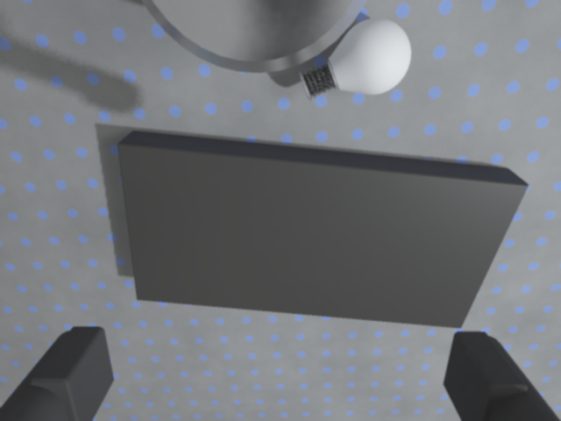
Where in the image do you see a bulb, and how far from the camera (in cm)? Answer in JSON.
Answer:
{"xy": [363, 60], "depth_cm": 18.3}

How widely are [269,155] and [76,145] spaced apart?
129 millimetres

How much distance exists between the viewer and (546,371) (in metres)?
0.34

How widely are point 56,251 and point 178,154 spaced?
0.482 feet

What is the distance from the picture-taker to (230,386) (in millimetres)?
366

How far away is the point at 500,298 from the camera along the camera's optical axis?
0.30m

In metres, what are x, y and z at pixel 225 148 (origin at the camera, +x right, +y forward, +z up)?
(-0.033, 0.227, 0.037)

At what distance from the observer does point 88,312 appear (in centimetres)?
32.1

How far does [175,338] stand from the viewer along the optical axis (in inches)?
13.15

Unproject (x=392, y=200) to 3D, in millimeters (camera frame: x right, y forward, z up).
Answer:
(68, 231, 6)

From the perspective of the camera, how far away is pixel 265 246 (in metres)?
0.25

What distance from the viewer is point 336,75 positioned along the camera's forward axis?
0.20 metres

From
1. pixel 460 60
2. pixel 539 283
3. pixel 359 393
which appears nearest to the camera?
pixel 460 60

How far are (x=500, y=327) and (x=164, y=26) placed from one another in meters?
0.34

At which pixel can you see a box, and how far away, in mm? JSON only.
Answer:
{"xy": [311, 228], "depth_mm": 242}

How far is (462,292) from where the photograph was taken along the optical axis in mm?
266

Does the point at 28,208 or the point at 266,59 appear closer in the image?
the point at 266,59

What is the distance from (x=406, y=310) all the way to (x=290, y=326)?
0.327 ft

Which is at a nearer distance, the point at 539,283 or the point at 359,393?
the point at 539,283
